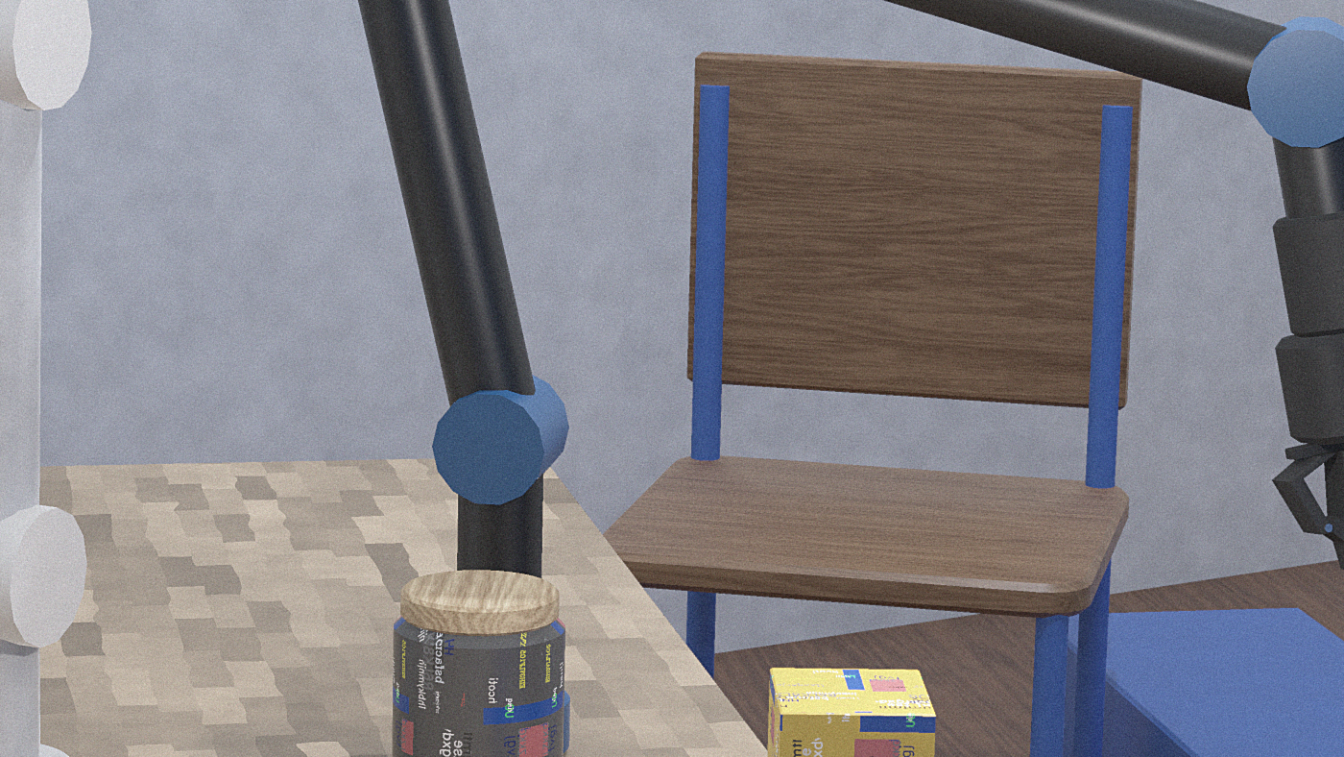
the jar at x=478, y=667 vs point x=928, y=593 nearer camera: jar at x=478, y=667
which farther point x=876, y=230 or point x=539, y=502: point x=876, y=230
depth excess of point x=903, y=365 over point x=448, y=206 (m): 1.58
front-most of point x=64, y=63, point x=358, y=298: point x=64, y=63
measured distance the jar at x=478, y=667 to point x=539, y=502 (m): 0.22
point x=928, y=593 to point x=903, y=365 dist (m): 0.42
